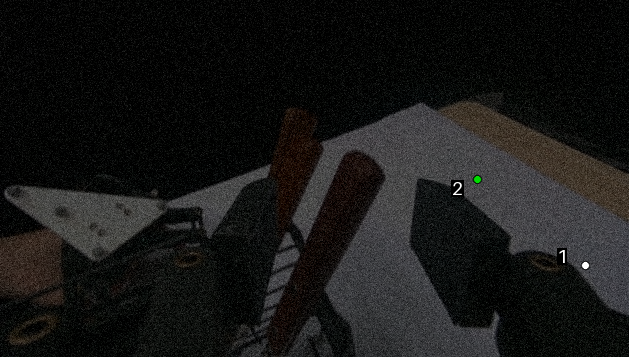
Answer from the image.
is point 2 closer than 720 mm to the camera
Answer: Yep.
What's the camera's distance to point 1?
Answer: The depth is 271 mm.
